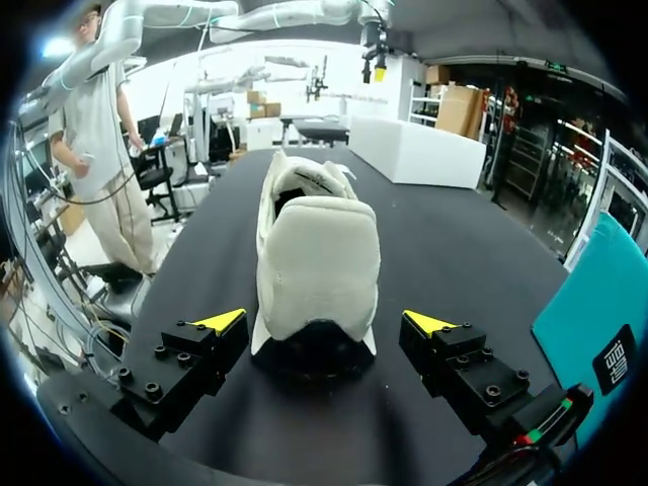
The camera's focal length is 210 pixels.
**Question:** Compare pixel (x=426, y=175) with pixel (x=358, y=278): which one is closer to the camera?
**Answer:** Pixel (x=358, y=278)

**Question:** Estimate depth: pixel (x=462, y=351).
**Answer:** About 2.3 inches

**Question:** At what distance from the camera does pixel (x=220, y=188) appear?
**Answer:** About 15.8 inches

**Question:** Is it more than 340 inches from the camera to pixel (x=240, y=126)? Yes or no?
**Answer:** No

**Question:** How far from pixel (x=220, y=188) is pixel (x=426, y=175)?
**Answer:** About 18.7 inches

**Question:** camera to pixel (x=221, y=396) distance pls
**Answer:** About 4.2 inches

